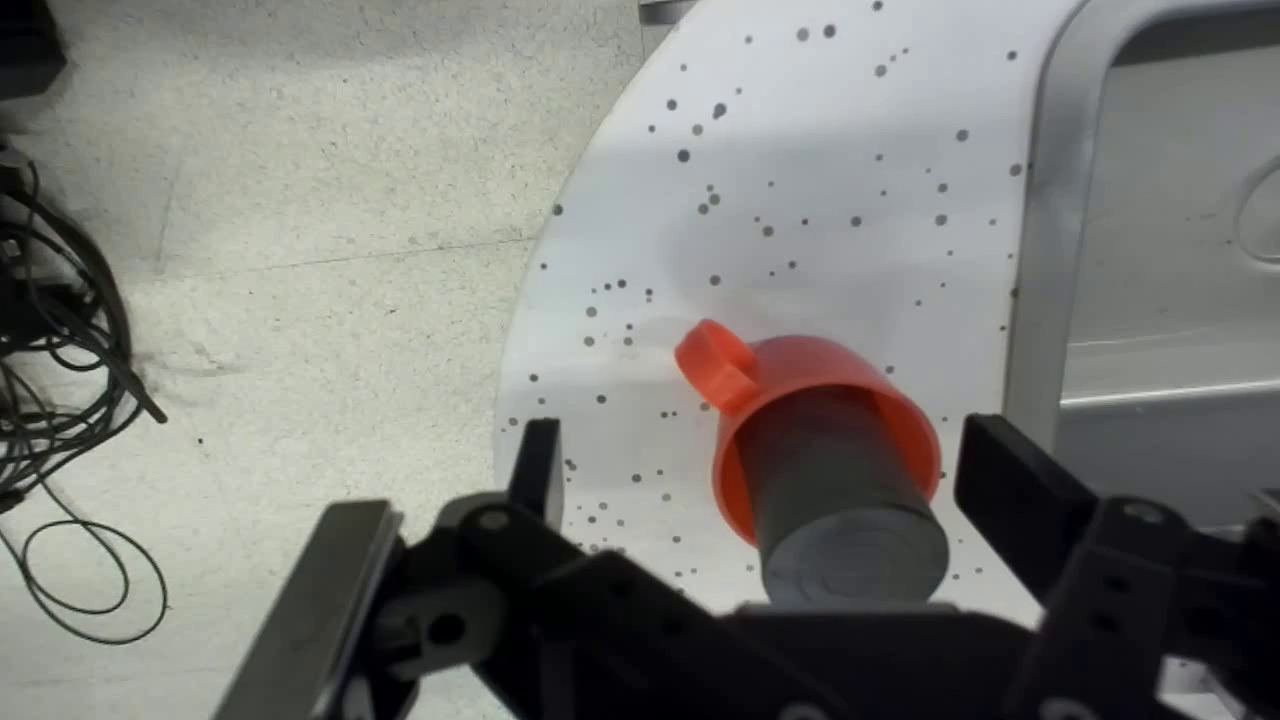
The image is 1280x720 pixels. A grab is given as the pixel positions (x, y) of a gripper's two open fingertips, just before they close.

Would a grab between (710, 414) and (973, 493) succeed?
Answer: Yes

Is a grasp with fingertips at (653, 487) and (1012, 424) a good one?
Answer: Yes

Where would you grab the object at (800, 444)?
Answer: [[701, 484], [954, 422]]

